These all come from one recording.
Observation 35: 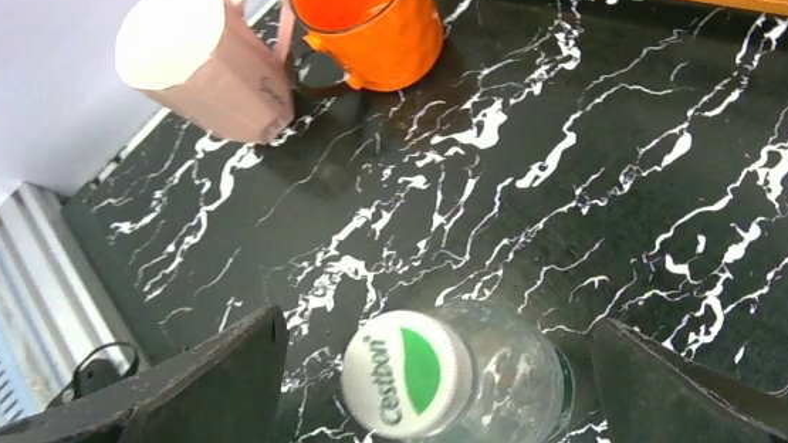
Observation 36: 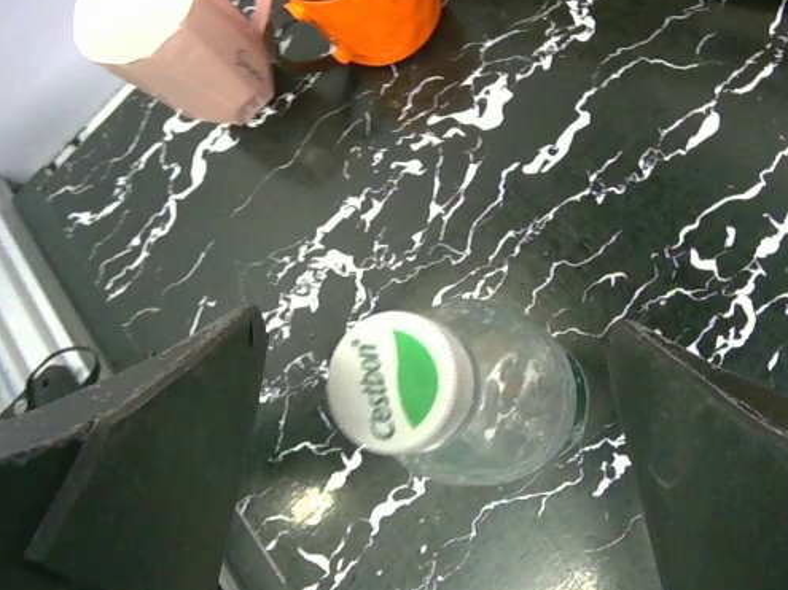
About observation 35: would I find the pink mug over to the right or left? left
